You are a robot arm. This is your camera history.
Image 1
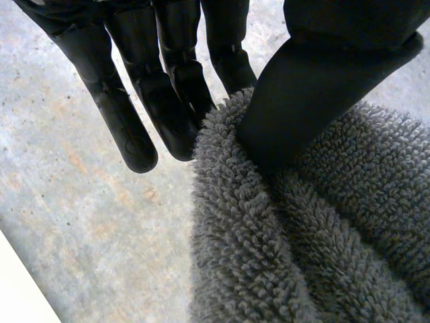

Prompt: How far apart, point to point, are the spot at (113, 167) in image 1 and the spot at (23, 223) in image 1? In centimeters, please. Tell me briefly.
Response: It comes to 24 centimetres.

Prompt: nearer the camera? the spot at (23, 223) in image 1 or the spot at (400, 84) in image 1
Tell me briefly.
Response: Should be the spot at (23, 223) in image 1.

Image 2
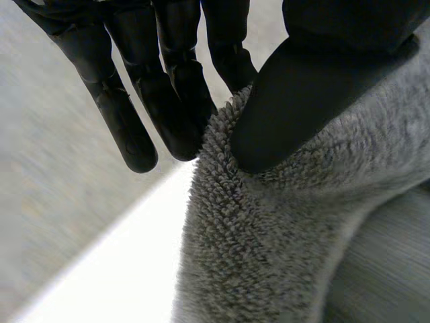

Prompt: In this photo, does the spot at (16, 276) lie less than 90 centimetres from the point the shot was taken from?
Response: Yes

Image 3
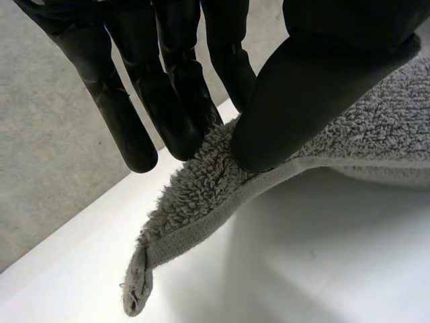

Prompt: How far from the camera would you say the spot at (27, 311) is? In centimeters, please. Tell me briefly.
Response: It's about 39 centimetres away.

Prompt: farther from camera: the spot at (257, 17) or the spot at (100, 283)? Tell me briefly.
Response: My answer is the spot at (257, 17).

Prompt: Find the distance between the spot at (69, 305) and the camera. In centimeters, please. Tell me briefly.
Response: It's about 35 centimetres away.

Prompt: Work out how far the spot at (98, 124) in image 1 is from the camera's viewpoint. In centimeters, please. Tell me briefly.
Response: I'd estimate 68 centimetres.

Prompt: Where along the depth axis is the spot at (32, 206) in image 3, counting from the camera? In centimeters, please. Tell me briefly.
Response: I'd estimate 56 centimetres.

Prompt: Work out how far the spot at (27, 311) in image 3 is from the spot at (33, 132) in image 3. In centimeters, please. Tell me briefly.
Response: 33 centimetres

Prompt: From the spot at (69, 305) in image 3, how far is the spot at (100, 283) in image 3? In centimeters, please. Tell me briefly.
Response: Somewhere around 5 centimetres.

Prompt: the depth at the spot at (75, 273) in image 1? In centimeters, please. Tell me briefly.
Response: Approximately 61 centimetres.

